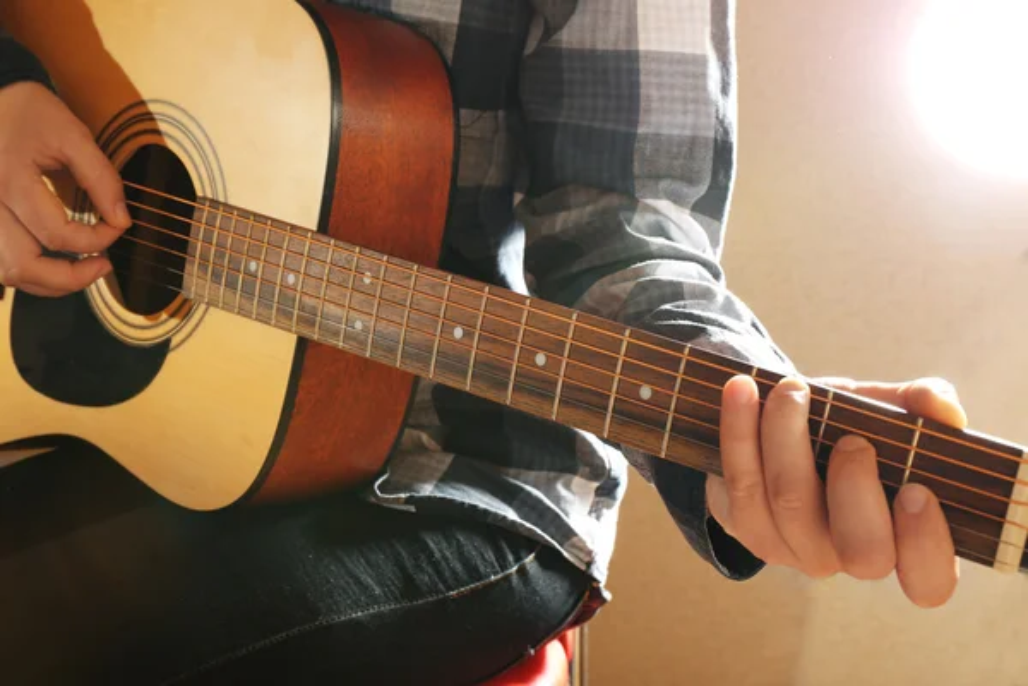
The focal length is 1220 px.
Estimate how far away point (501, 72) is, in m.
0.750
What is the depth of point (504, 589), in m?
0.687
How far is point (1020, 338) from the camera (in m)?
1.012
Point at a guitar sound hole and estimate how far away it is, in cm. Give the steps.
Location: (153, 230)
Endpoints: (146, 314), (161, 146)
Size in pixels = sqrt((161 - 146)^2 + (314 - 146)^2) = 169 px
True size ≈ 10.1 cm
Depth = focal length * true size / size in pixels = 1220 * 10.1 / 169 = 72.9 cm
